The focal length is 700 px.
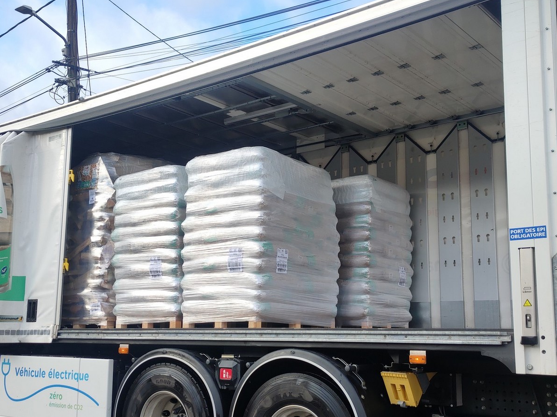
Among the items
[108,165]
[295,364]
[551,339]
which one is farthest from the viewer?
[108,165]

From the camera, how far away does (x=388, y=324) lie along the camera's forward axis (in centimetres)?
658

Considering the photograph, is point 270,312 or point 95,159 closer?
point 270,312

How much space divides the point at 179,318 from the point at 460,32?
3293mm

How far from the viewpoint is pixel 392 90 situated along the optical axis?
21.3ft

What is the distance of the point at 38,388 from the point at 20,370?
1.17 ft

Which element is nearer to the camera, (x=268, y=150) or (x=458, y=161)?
(x=268, y=150)

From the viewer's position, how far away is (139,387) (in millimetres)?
5822

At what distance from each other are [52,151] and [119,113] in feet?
3.42

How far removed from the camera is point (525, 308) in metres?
3.99

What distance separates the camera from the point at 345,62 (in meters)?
5.90

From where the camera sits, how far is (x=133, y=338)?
19.7 ft

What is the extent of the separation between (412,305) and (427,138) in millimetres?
1704

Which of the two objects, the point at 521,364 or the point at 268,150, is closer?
the point at 521,364

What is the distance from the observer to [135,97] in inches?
252

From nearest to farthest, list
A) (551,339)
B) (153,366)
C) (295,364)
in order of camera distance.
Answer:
(551,339) → (295,364) → (153,366)

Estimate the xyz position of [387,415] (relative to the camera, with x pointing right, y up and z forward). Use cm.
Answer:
(72, -138, 468)

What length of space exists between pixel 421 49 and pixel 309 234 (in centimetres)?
175

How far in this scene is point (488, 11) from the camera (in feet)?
16.1

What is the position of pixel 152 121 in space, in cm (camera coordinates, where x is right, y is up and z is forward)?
(-133, 92, 740)

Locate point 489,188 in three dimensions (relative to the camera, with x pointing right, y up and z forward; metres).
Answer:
(1.99, 0.19, 6.73)

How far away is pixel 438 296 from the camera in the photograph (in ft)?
22.6

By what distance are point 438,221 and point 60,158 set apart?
3.87 metres
